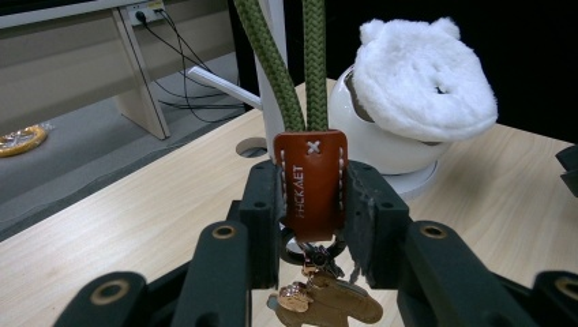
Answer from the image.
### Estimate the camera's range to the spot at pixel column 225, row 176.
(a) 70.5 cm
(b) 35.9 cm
b

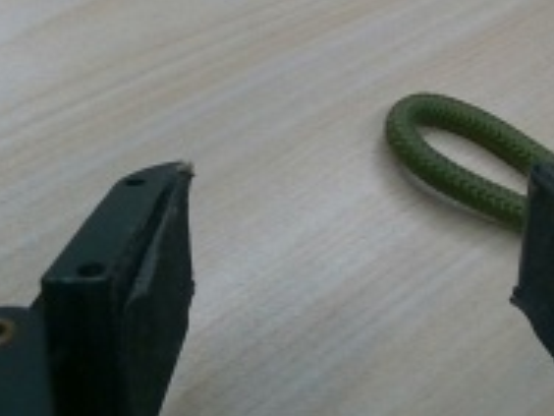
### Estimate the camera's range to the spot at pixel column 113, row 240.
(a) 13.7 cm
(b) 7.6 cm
b

